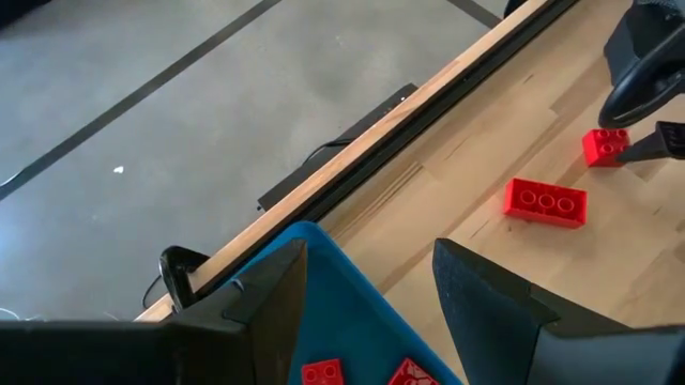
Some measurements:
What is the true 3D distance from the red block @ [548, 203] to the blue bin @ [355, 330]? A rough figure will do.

I'd say 8 in.

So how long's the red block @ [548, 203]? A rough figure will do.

Somewhere around 3 in.

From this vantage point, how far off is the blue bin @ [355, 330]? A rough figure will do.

The blue bin @ [355, 330] sits about 12 in away.

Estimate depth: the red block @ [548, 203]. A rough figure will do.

Maybe 12 in.

